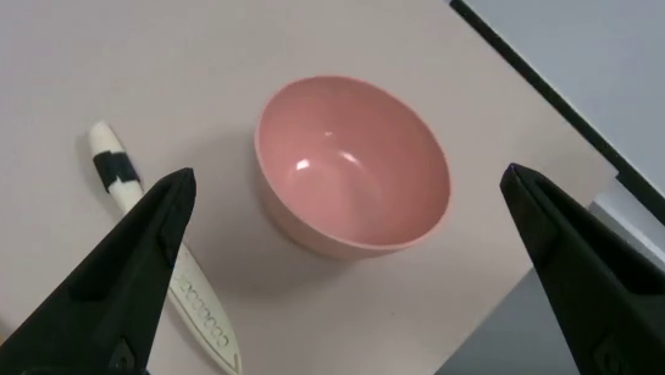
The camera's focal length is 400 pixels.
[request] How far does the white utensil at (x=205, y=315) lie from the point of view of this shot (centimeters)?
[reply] 24.6
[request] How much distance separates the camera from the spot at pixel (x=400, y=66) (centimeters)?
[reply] 48.8
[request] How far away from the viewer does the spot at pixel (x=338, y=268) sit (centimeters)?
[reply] 30.6
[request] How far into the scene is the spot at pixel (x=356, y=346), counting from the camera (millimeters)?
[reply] 277
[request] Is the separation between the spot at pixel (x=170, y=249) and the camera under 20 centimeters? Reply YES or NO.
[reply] YES.
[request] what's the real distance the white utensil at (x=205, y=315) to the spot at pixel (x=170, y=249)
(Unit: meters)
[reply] 0.162
